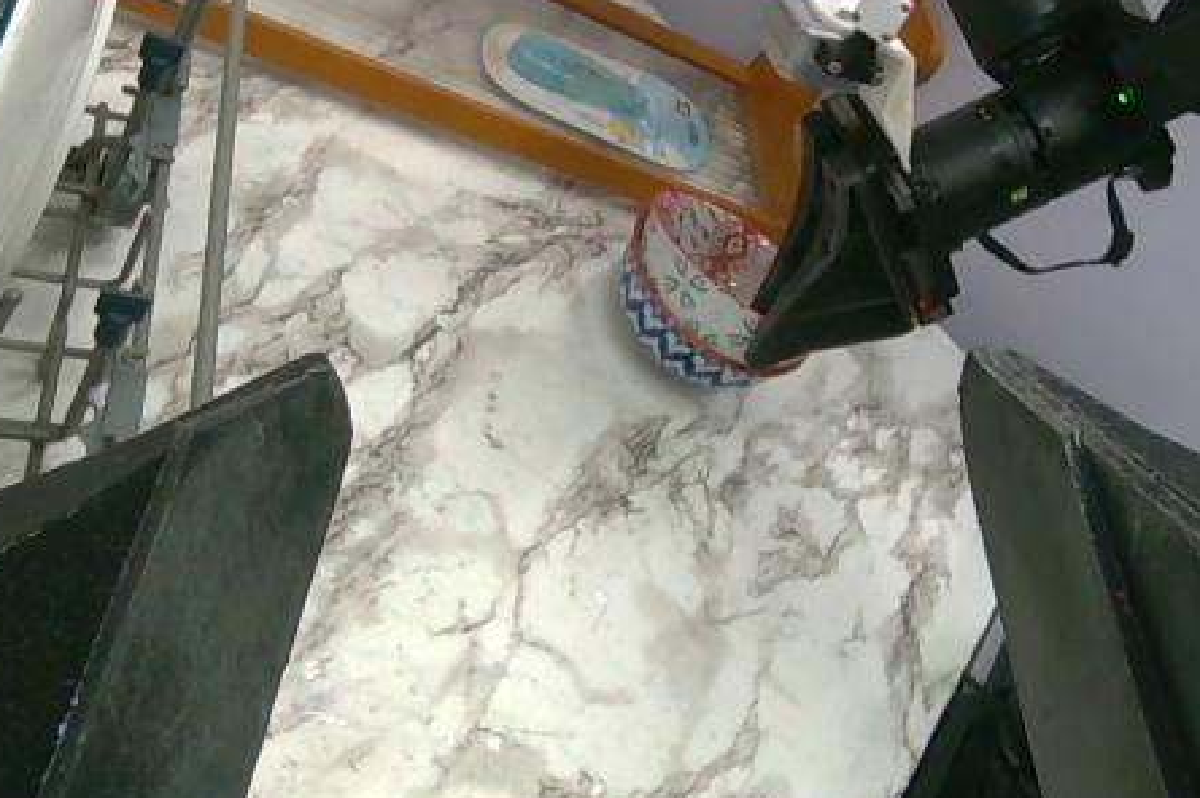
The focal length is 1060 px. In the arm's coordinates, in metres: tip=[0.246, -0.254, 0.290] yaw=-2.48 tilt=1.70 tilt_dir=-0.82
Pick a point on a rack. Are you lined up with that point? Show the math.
Rack: at (114, 173)
Spot straight below the gripper: below the picture
Offset right in the picture ≈ -0.103 m
Offset up in the picture ≈ 0.206 m
Picture right, in the arm's axes = (cos(yaw), sin(yaw)) = (cos(-2.48), sin(-2.48)) = (-0.789, -0.614)
Picture up, in the arm's axes = (-sin(yaw), cos(yaw)) = (0.614, -0.789)
Move = offset right * picture right + offset up * picture up = -0.103 * (-0.789, -0.614) + 0.206 * (0.614, -0.789) = (0.208, -0.099) m
Goal = tip + move = (0.246, -0.254) + (0.208, -0.099) = (0.454, -0.353) m
Length of the move = sqrt(0.208^2 + (-0.099)^2) = 0.230 m
Lined up (within 0.02 m)? 0.230 >= 0.02, so no
